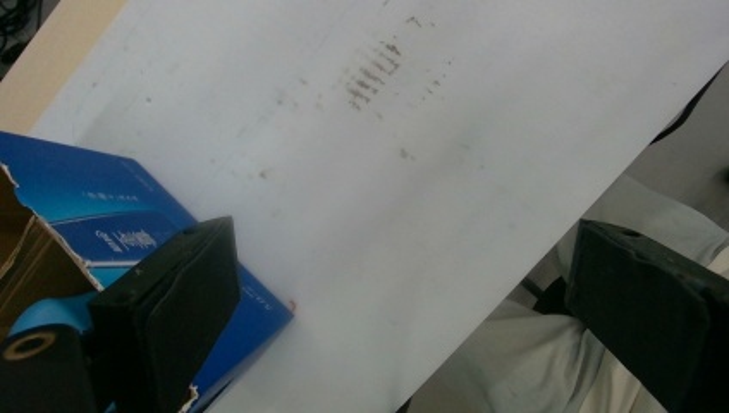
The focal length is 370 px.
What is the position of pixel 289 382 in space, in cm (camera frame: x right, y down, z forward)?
(-7.6, 17.8, 37.6)

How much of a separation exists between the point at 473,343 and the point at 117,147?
475mm

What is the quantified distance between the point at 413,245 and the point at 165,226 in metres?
0.230

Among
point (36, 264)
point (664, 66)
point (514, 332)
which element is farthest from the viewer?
point (514, 332)

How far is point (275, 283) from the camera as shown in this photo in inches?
14.92

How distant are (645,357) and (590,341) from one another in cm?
48.1

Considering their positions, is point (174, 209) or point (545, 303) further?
point (545, 303)

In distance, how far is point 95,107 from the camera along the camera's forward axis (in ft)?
1.345

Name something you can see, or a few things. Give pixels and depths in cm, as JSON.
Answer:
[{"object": "blue box", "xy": [129, 233], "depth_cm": 28.9}]

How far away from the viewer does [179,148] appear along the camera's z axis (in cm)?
39.5

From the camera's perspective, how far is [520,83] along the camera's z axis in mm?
350

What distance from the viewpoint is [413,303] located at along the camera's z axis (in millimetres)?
361

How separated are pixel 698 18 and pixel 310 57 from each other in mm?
355

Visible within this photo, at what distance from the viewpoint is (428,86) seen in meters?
0.361

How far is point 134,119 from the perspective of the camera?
40.3 centimetres

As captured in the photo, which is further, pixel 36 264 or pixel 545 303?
pixel 545 303

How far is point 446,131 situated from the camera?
0.359 meters

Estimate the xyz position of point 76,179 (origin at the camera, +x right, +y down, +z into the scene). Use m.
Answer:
(-0.228, -0.021, 0.292)
